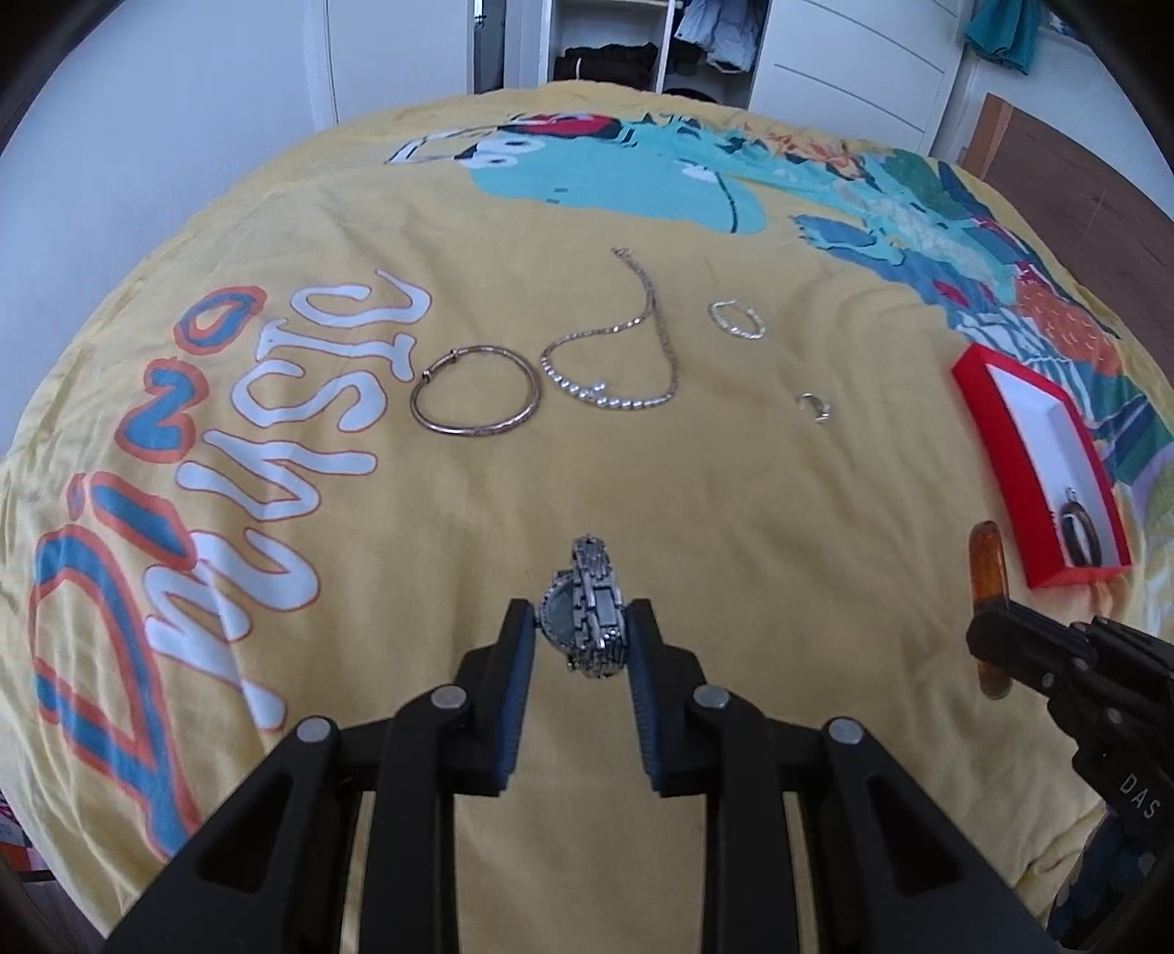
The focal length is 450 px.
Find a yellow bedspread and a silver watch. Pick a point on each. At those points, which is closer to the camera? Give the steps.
Yellow bedspread: at (238, 541), depth ≈ 15.7 cm
Silver watch: at (580, 614), depth ≈ 11.5 cm
Compare the depths: 11.5 < 15.7
Closer to the camera: silver watch
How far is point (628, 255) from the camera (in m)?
0.305
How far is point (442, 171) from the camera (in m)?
0.396
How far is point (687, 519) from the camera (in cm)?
19.6
